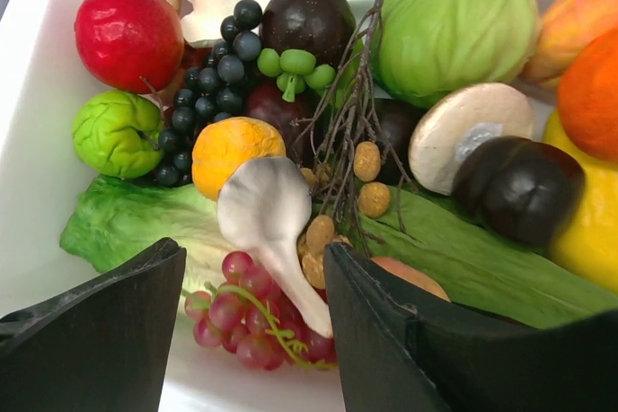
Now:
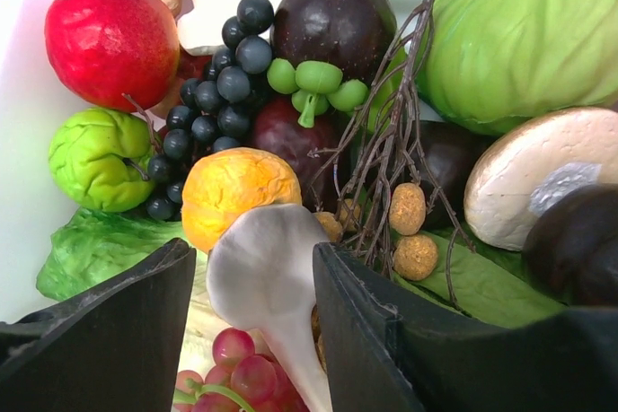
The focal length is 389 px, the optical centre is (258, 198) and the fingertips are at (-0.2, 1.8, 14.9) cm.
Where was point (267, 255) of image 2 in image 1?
[263, 192]
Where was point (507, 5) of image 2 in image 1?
[432, 10]
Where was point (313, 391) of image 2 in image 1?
[301, 297]
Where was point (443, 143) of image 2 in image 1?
[392, 113]
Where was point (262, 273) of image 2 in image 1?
[259, 206]
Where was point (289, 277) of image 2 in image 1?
[280, 213]
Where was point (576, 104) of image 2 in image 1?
[483, 81]
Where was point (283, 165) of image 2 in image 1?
[272, 128]
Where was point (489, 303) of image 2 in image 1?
[429, 231]
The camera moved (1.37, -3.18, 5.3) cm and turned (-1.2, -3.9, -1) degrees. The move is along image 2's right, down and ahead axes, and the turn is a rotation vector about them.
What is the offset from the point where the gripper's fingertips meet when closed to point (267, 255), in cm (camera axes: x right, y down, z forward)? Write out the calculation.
Match in image 1: (263, 192)
Lens distortion: small
With the camera's turn undone = (263, 192) rotated by (1.2, 3.9, 1) degrees = (290, 184)
Disparity in y = 184 − 255 = -71 px
Pixels from centre = 184 − 198 = -14 px
Depth = (focal length × move down − pixels from centre × move ahead) ÷ disparity = (389 × (-3.18) − (-14) × 5.3) ÷ (-71) = (-1237.02 − (-74.2)) ÷ (-71) = -1162.82 ÷ (-71) = 16.4 cm
Right of the camera = (x − centre x) × depth ÷ focal length = (267 − 258) × 16.4 ÷ 389 = 0.4 cm
Down from the camera = (y − centre y) × depth ÷ focal length = (255 − 198) × 16.4 ÷ 389 = 2.4 cm
Offset = (right, down, depth) − fingertips = (0.4, 2.4, 16.4) − (-0.2, 1.8, 14.9) = (0.6, 0.6, 1.5) cm
Would the fingertips close on that exact spot? maybe
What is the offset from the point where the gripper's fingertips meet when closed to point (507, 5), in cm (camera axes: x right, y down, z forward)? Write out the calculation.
Match in image 1: (432, 10)
Lens distortion: small
With the camera's turn undone = (432, 10) rotated by (1.2, 3.9, 1) degrees = (470, -3)
Disparity in x = 470 − 507 = -37 px
Pixels from centre = 470 − 258 = 212 px
Depth = (focal length × move right − pixels from centre × move ahead) ÷ disparity = (389 × 1.37 − 212 × 5.3) ÷ (-37) = (532.93 − 1123.6) ÷ (-37) = -590.67 ÷ (-37) = 16.0 cm
Right of the camera ≈ 10.5 cm
Down from the camera ≈ -8.1 cm
Offset = (right, down, depth) − fingertips = (10.5, -8.1, 16.0) − (-0.2, 1.8, 14.9) = (10.7, -9.9, 1.1) cm
Would the fingertips close on that exact spot? no
